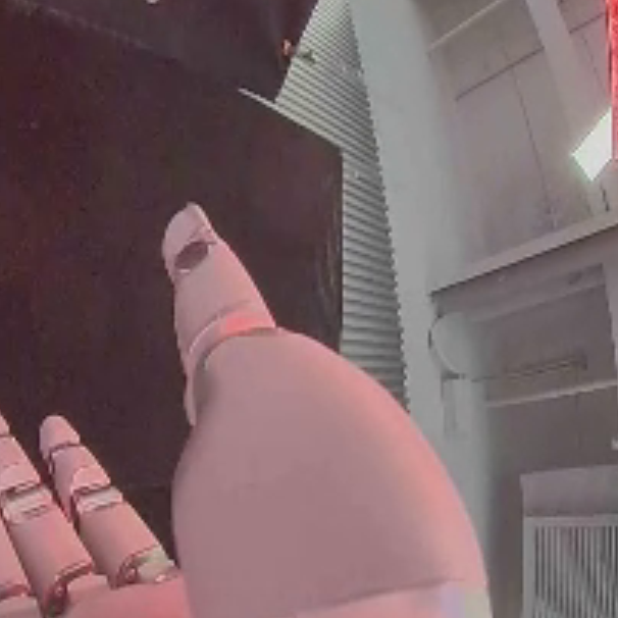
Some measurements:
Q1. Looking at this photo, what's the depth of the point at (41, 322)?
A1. About 65.3 centimeters from the camera.

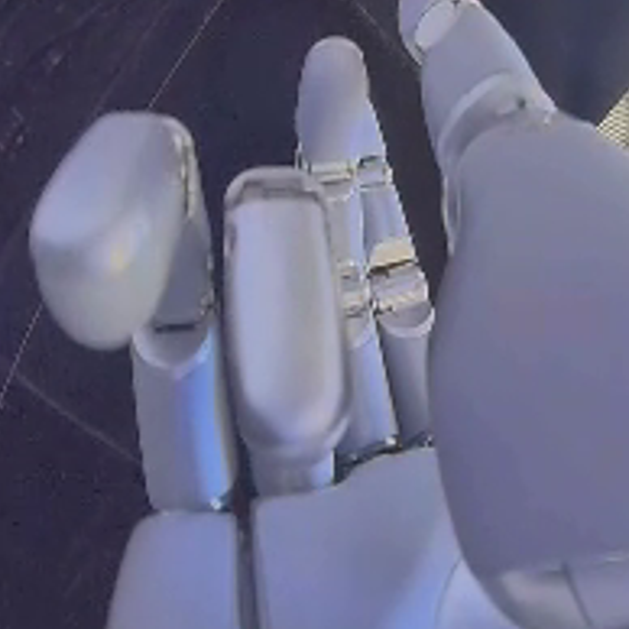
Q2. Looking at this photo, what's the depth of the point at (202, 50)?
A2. About 75.1 centimeters from the camera.

